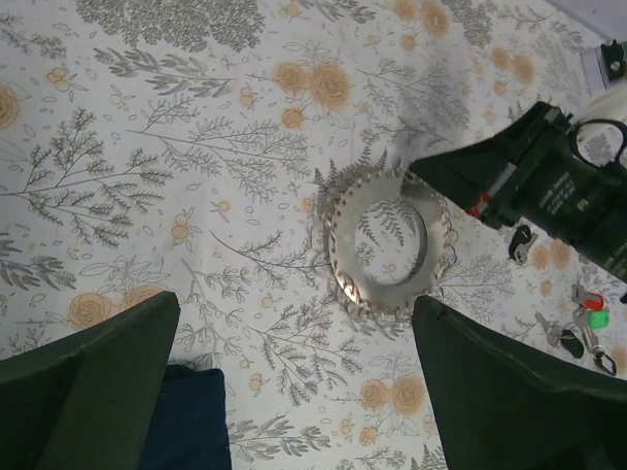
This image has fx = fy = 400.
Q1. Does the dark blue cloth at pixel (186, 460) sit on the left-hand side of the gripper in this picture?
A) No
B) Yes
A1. B) Yes

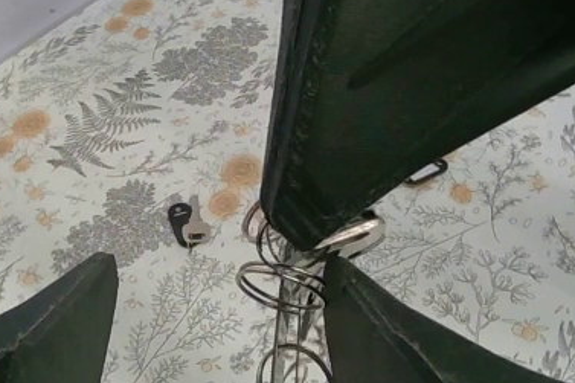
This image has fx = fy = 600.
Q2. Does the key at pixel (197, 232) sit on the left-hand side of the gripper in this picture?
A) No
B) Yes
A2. B) Yes

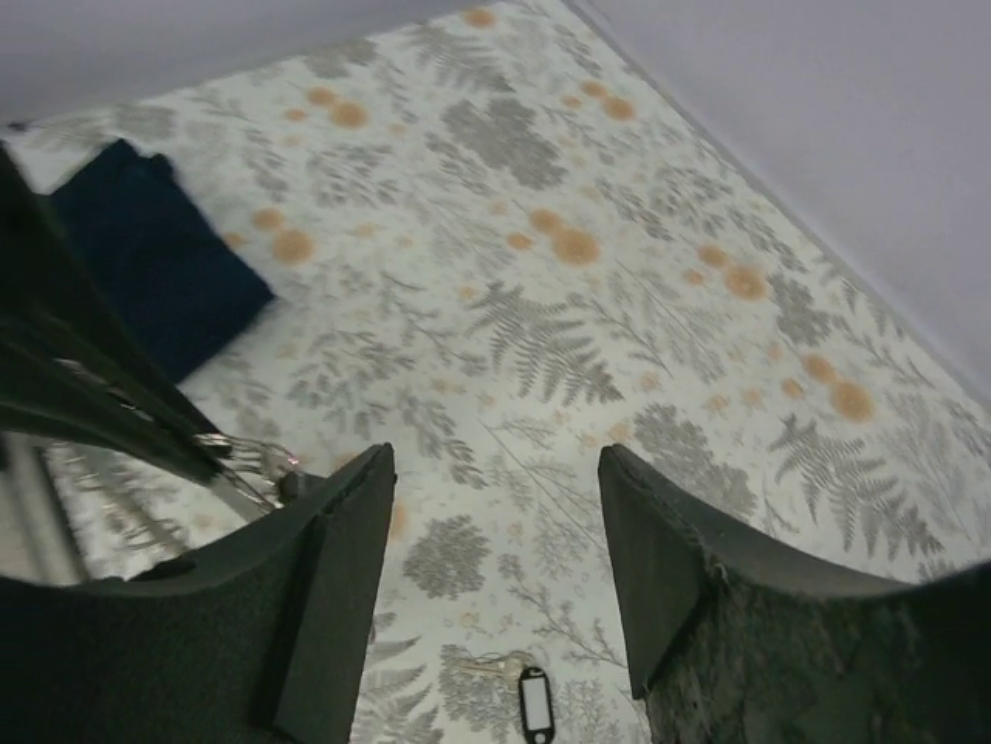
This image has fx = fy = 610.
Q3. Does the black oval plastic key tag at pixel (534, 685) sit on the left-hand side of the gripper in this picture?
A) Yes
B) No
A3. B) No

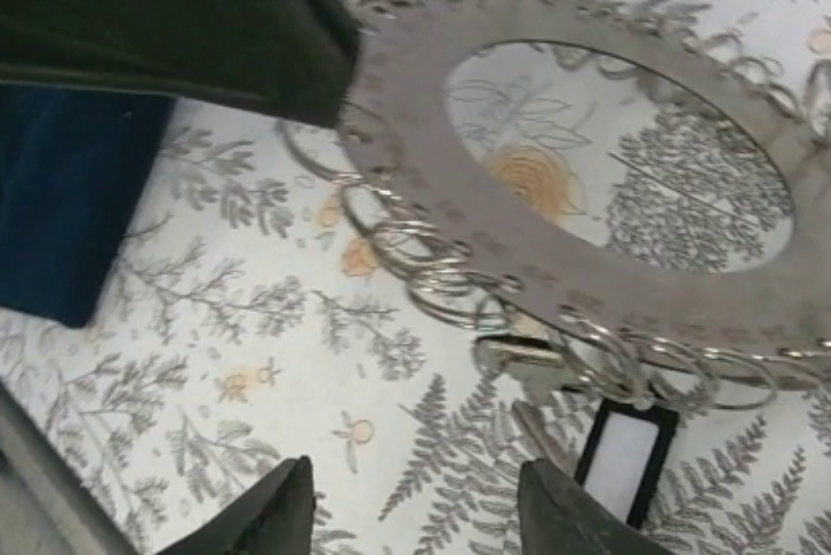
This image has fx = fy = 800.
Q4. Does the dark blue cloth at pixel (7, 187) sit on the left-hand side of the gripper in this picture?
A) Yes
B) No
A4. A) Yes

